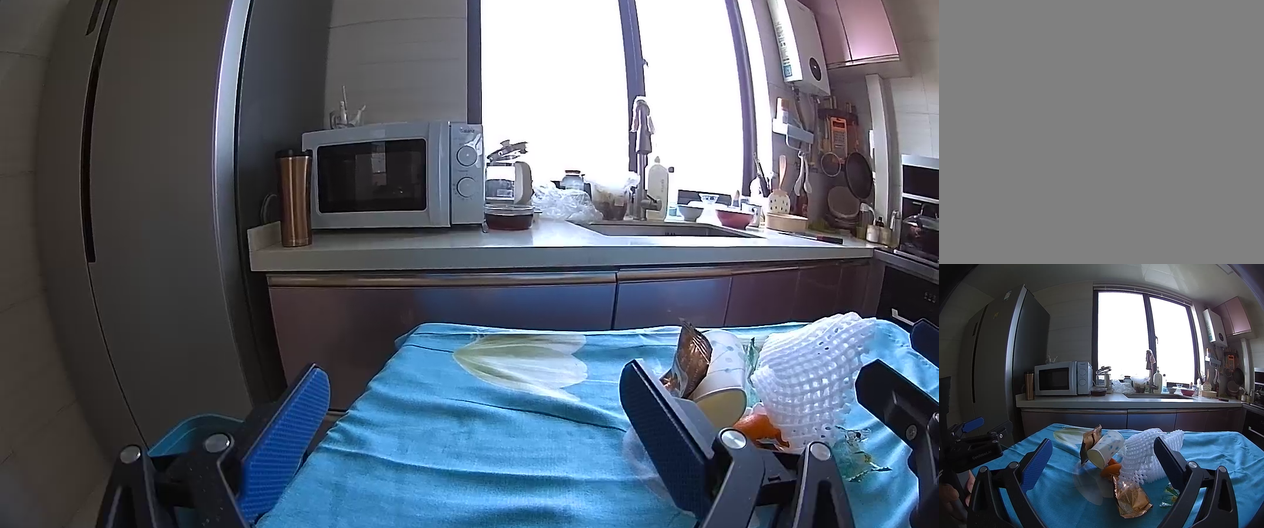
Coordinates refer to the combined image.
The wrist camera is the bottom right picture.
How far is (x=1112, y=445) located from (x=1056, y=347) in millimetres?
1284

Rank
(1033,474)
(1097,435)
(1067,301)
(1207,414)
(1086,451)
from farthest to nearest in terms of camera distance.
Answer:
1. (1067,301)
2. (1207,414)
3. (1097,435)
4. (1086,451)
5. (1033,474)

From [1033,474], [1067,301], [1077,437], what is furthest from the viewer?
[1067,301]

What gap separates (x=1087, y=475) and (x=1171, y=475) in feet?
0.74

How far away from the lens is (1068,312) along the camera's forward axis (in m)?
1.11

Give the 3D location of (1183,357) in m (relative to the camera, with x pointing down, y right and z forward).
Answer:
(-0.612, 1.053, 1.300)

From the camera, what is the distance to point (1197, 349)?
1233 millimetres

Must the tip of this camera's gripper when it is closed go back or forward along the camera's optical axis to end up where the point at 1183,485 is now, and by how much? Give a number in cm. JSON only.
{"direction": "back", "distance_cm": 7.6}

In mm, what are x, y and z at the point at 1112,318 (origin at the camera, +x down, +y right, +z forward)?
(-1029, 122, 1230)

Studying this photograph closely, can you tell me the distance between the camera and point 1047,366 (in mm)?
871

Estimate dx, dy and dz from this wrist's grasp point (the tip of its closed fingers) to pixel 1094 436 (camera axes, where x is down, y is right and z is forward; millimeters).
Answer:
(34, -19, 136)

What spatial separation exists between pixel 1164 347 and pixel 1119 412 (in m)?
1.15

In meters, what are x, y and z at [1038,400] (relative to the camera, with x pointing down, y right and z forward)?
(-0.025, -0.420, 0.739)

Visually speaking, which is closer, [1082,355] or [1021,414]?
[1021,414]

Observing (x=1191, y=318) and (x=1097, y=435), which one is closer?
(x=1097, y=435)

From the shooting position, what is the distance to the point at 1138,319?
1.22 metres

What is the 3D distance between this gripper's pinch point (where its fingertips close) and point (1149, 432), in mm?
95

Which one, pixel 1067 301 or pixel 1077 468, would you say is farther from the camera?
pixel 1067 301

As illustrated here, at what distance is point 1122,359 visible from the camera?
132.0 centimetres

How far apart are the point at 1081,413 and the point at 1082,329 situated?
0.97 metres

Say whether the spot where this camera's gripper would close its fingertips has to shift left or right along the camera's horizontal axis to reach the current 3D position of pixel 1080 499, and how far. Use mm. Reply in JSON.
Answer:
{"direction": "left", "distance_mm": 40}

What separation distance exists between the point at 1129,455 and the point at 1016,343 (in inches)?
38.19

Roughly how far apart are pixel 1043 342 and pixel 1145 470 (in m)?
1.36

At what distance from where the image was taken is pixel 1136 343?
1.28 meters

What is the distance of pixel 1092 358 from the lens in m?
1.27

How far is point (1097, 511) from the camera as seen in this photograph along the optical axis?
0.500ft

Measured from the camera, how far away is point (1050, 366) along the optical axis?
0.87m
